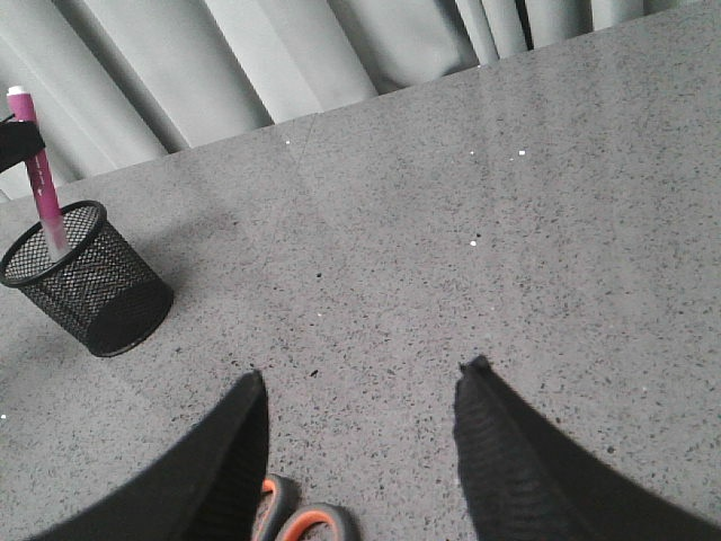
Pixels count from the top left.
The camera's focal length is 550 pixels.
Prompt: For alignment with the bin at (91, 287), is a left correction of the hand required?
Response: yes

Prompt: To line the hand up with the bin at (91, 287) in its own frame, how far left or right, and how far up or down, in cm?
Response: left 19.8, then down 9.3

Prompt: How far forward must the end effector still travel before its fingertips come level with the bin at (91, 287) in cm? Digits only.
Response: 28.1

